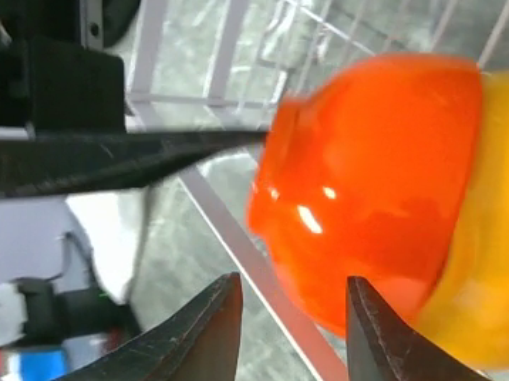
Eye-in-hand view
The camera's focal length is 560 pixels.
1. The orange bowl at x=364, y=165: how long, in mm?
91 millimetres
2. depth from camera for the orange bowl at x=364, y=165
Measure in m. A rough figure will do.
0.16 metres
